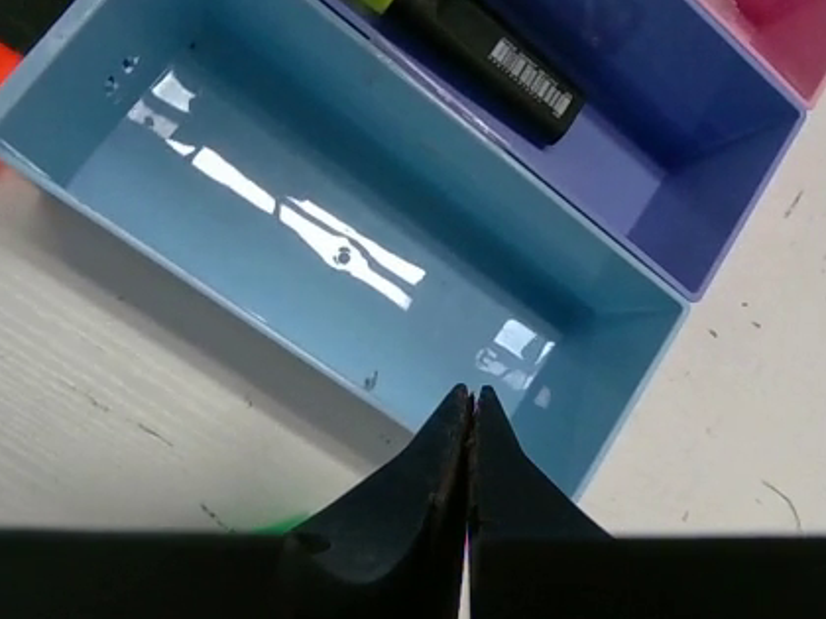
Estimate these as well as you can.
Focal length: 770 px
How long is the light blue bin at x=199, y=109 physically (mm)? Number only.
=> 166
Let me know the depth of the light blue bin at x=199, y=109. In mm, please. Number only.
=> 239
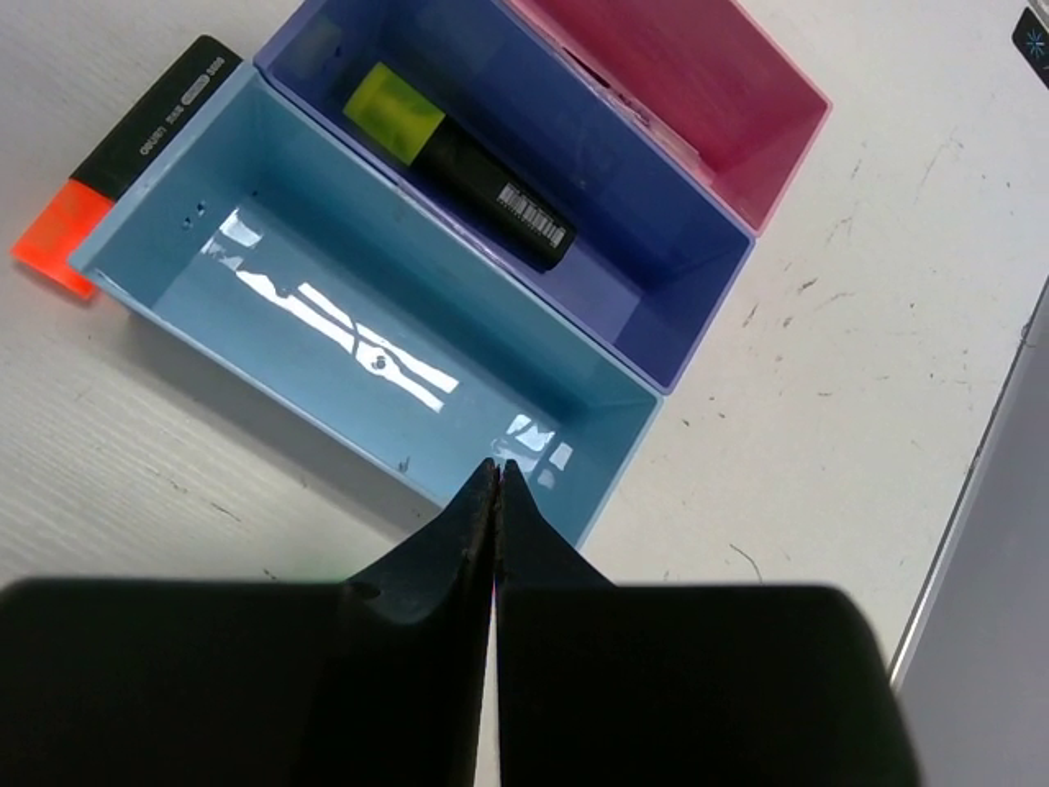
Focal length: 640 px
How long is the yellow-ended highlighter physically (mm)? Number only.
=> 104
Let me know the depth of the light blue bin at x=267, y=246. In mm, please. Number only.
=> 244
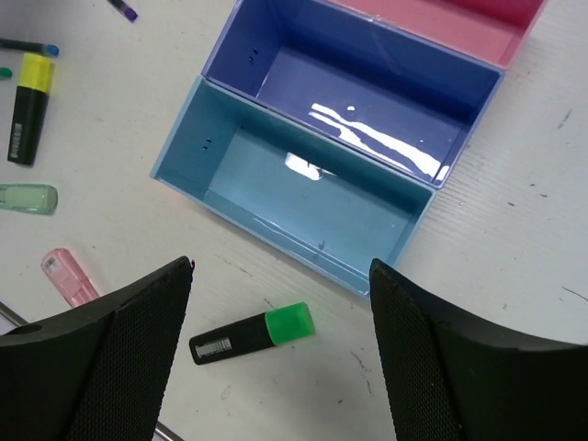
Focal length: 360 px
Let me know the depth of the dark blue bin at x=402, y=98. In mm, please. Number only.
=> 272
